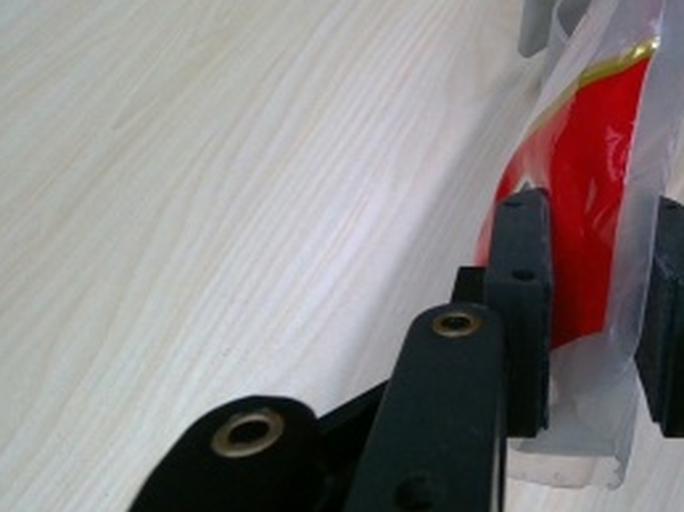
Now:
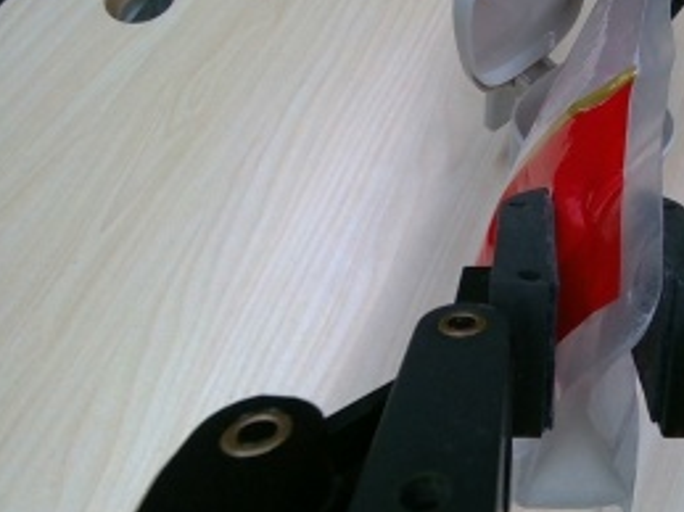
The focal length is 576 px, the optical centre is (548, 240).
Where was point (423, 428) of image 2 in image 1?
on the gripper
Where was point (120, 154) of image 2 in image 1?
[142, 57]
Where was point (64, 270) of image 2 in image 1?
[72, 162]
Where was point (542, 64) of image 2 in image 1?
out of view
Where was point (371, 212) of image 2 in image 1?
[394, 131]
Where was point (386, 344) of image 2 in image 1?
[400, 260]
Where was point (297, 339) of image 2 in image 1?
[307, 248]
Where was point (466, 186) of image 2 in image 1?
[494, 114]
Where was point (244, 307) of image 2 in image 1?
[254, 213]
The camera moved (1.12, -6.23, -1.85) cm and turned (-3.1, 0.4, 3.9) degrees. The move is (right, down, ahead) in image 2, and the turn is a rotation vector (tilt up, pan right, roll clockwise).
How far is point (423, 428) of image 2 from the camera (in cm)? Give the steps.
In image 1: it moves with the camera, so can't triangulate
Estimated depth: about 5.9 cm
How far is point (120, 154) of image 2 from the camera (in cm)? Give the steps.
In image 1: (142, 57)
Lens distortion: small
With the camera's turn undone = (142, 57) rotated by (3.1, -0.4, -3.9) degrees = (116, 50)
Shift in y = 50 - 154 = -104 px
Pixels from centre = 50 - 240 = -190 px
Depth = (focal length * move down - pixels from centre * move ahead) / shift = (576 * (-6.23) - (-190) * (-1.85)) / (-104) = (-3588.48 - 351.5) / (-104) = -3939.98 / (-104) = 37.9 cm
